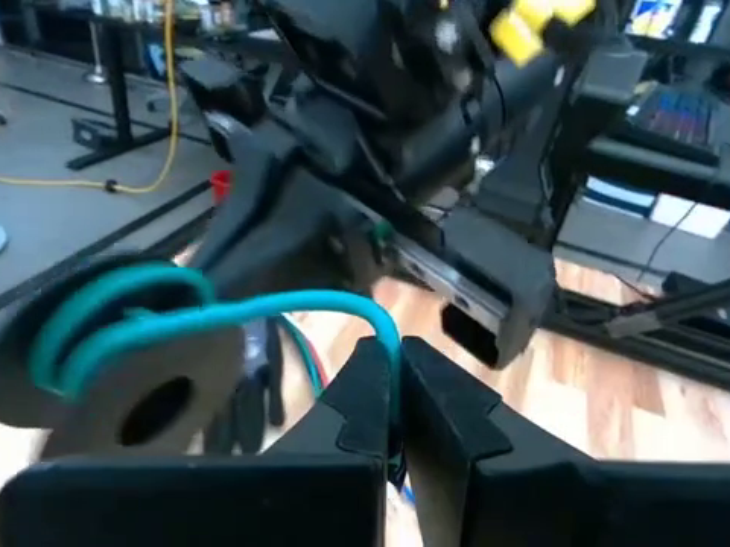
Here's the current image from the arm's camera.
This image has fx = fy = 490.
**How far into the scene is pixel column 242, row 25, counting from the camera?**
2.14 meters

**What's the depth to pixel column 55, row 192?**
2.37 meters

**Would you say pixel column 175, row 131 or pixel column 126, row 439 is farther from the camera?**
Pixel column 175, row 131

